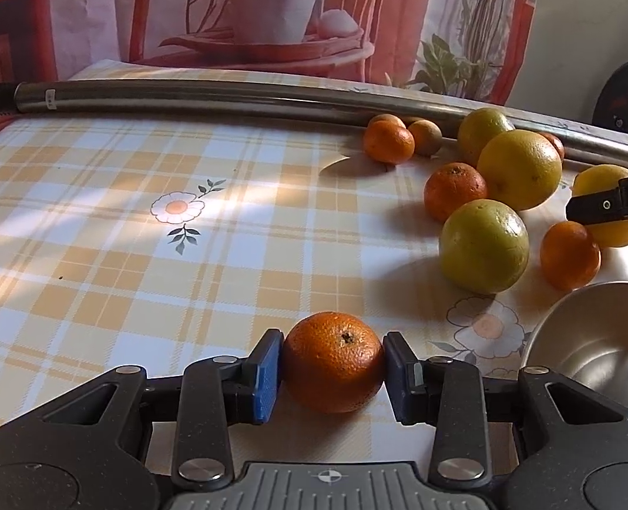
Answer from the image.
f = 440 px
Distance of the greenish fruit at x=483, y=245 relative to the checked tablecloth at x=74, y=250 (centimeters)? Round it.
20 centimeters
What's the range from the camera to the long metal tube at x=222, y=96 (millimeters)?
326 millimeters
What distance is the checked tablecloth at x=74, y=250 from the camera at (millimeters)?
207 millimeters
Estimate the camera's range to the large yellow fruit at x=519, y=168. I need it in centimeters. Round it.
25 centimeters
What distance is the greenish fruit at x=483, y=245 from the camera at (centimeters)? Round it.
19 centimeters
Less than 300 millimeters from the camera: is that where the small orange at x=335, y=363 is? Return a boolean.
True
